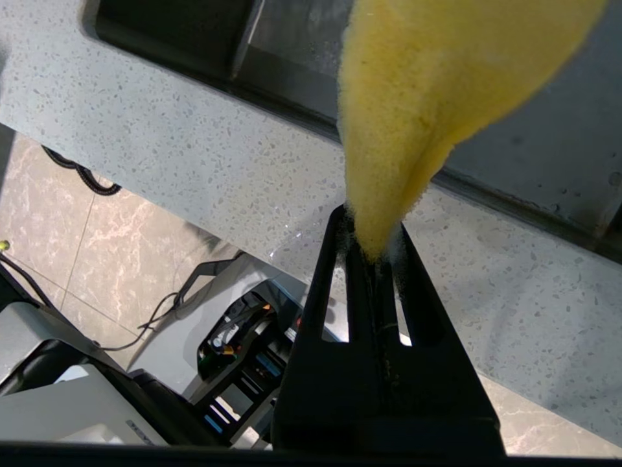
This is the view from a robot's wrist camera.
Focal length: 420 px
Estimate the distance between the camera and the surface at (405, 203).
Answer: ~93 mm
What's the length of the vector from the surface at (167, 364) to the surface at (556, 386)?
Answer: ~1057 mm
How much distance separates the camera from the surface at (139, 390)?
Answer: ~451 mm
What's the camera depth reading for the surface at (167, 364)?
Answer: ~1127 mm
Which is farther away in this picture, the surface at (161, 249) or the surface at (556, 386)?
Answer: The surface at (161, 249)
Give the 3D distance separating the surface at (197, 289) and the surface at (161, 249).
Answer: ~402 mm
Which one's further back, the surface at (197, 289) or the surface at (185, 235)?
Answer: The surface at (185, 235)
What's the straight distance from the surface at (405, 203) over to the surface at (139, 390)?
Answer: ~449 mm
